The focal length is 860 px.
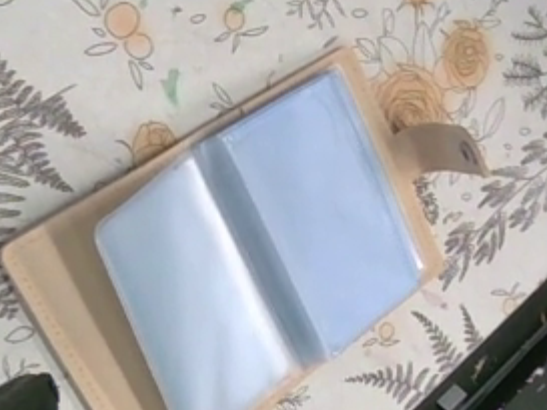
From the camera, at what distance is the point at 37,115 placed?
11.16 inches

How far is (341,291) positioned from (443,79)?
107mm

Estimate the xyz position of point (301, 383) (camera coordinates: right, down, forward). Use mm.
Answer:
(11, 70, 335)

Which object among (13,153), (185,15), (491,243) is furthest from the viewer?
(491,243)

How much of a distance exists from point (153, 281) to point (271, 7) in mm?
115

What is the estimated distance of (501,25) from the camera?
1.278 ft

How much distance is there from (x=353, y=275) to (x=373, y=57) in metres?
0.09

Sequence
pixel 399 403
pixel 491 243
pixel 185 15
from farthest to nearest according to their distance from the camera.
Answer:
pixel 491 243 > pixel 399 403 > pixel 185 15

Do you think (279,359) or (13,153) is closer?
(13,153)

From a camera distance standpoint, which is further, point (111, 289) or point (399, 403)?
point (399, 403)

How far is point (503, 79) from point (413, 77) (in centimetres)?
5.3

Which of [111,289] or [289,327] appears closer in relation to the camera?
[111,289]

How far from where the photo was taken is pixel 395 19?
0.36m

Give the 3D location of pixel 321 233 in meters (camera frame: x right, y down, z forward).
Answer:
(0.019, 0.011, 0.328)

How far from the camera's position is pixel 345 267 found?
334mm

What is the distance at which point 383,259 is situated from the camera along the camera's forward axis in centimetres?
34.3

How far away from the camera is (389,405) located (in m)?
0.36

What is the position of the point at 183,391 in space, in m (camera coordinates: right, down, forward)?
(-0.030, 0.064, 0.290)

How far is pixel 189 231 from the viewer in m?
0.29

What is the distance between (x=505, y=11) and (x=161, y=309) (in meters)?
0.21

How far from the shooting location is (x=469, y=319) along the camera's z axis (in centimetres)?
38.1

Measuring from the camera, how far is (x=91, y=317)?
0.29 meters

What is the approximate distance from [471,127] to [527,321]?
0.10m
